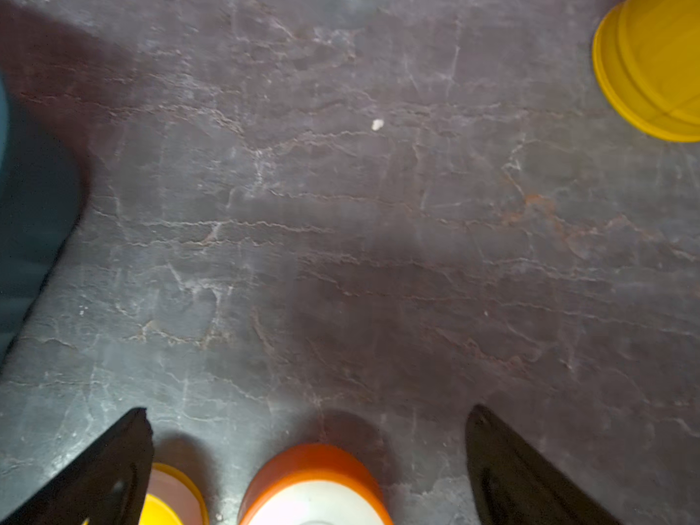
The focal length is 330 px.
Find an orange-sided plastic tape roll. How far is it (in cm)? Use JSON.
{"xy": [314, 488], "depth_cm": 13.5}
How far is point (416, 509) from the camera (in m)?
0.156
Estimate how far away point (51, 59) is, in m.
0.193
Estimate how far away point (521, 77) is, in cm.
19.8
